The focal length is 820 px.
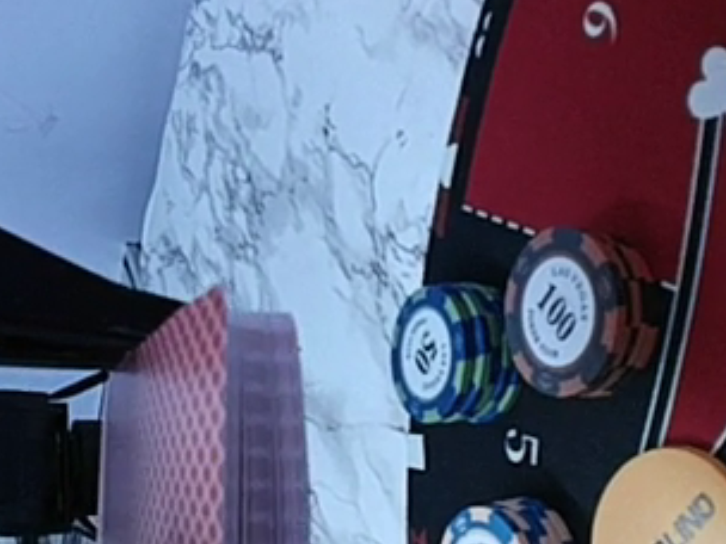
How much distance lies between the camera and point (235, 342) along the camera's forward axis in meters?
0.097

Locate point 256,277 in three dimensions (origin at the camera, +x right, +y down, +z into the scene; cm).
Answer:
(-5.3, 0.3, 41.0)

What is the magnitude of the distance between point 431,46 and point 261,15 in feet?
0.578

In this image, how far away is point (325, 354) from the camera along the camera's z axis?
0.338 meters

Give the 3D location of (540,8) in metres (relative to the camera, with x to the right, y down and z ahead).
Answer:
(0.052, -0.074, 0.224)

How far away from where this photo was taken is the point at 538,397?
22.0cm

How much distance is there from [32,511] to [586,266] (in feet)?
1.207

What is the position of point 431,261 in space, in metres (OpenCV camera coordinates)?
(0.022, -0.003, 0.269)

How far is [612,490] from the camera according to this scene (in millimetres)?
188

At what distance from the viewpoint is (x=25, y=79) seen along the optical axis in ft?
1.878

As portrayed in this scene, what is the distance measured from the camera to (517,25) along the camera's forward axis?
0.234 m

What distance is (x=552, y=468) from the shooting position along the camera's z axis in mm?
212

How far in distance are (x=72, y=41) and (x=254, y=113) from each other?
0.756 ft

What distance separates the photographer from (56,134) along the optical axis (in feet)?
1.987

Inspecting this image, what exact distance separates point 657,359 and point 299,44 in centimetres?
24.9

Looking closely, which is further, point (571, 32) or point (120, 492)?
point (571, 32)

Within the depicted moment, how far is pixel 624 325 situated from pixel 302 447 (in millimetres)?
103

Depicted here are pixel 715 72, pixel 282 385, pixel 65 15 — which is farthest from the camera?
pixel 65 15

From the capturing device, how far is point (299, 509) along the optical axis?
96 millimetres

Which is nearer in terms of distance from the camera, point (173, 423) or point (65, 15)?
point (173, 423)

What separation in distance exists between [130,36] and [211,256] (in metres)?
0.217

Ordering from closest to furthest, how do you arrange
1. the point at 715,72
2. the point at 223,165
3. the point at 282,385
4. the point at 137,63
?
the point at 282,385
the point at 715,72
the point at 223,165
the point at 137,63

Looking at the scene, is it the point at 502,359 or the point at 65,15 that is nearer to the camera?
the point at 502,359
